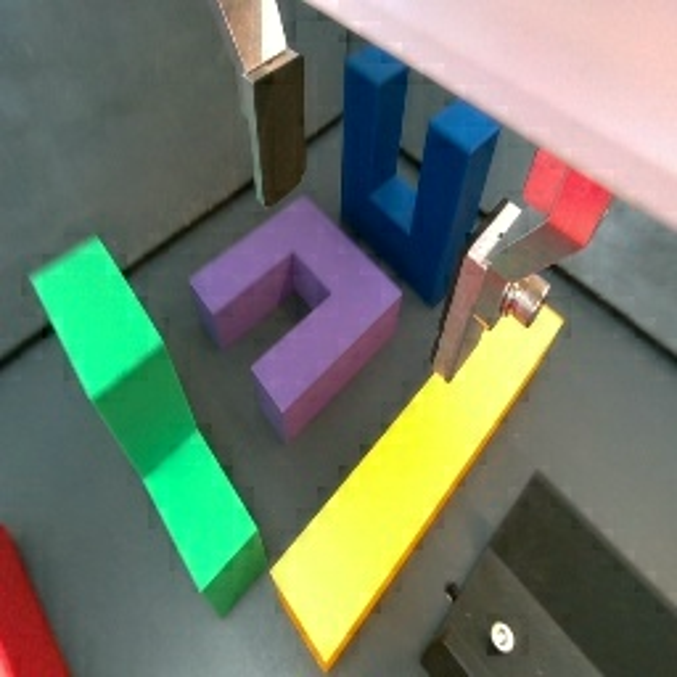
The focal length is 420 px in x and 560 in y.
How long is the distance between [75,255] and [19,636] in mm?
123

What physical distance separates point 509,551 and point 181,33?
1.147 ft

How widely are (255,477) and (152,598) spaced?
0.070 meters

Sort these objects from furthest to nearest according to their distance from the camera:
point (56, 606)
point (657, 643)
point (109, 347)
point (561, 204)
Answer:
point (56, 606), point (657, 643), point (109, 347), point (561, 204)

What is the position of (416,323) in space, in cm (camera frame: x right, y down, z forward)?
(6.2, -0.9, 29.7)

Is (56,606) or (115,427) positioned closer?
(115,427)

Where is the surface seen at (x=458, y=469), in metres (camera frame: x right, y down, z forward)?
(0.064, 0.048, 0.207)

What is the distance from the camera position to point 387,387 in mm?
272

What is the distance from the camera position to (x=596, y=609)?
0.194 m

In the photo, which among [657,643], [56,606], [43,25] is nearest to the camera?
[657,643]

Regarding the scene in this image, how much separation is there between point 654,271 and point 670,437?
0.288ft

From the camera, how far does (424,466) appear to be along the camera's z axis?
208mm

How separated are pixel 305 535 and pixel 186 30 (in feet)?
0.977

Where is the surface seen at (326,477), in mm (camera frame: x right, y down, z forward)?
(-2, 60, 244)

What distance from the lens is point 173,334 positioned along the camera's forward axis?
288 millimetres

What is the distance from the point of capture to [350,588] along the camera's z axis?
0.594 feet

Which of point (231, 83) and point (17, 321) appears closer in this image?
point (17, 321)

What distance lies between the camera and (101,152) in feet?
0.961

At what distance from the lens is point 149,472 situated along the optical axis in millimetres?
193

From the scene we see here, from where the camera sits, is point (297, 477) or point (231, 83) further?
point (231, 83)

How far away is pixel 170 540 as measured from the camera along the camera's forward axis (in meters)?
0.225

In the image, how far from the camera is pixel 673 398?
0.273 m

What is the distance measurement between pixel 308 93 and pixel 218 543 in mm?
316
